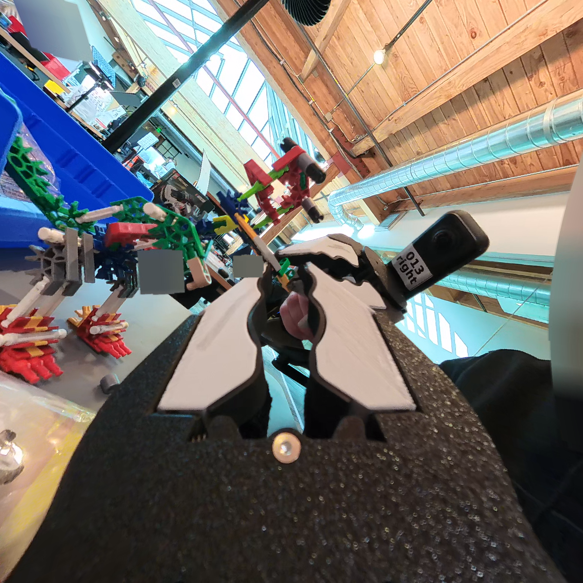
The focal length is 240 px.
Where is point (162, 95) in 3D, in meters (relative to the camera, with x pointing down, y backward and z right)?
(-0.815, -1.015, -0.534)

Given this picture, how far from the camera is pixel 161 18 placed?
4.570 metres

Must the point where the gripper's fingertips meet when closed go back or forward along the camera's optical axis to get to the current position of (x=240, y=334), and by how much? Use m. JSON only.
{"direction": "back", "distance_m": 0.067}

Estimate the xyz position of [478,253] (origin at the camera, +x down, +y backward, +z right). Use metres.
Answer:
(-0.031, -0.196, 0.149)

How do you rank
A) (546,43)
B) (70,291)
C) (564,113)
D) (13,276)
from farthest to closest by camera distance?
(546,43)
(564,113)
(13,276)
(70,291)

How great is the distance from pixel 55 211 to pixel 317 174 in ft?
0.480

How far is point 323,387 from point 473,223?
210 millimetres

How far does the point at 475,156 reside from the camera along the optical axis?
6.155 ft

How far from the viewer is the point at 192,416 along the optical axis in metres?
0.061

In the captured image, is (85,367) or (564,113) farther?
(564,113)

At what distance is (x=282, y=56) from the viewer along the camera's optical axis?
340.5cm

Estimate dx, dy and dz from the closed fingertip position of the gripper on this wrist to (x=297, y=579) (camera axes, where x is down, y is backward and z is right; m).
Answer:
(0.058, 0.115, 0.001)

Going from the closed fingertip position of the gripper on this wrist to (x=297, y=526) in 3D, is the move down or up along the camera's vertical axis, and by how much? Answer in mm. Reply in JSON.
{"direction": "down", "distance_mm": 55}

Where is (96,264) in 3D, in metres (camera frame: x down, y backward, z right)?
(-0.016, -0.142, -0.114)

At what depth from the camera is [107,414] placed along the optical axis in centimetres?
6.1

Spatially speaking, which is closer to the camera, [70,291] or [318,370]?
[318,370]

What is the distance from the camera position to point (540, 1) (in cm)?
163.4

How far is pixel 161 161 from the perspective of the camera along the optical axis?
4.802m

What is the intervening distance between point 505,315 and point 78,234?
13.873 feet

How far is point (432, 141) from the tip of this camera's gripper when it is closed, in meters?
3.838

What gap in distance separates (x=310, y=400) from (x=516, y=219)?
10.501 ft

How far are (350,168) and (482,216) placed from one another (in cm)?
206.9

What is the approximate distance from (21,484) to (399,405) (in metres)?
0.137

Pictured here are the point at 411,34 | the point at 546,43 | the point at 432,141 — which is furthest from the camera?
the point at 432,141

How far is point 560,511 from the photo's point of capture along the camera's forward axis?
19.4cm

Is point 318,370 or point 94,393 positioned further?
point 94,393

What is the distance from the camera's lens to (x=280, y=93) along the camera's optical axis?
356.7cm
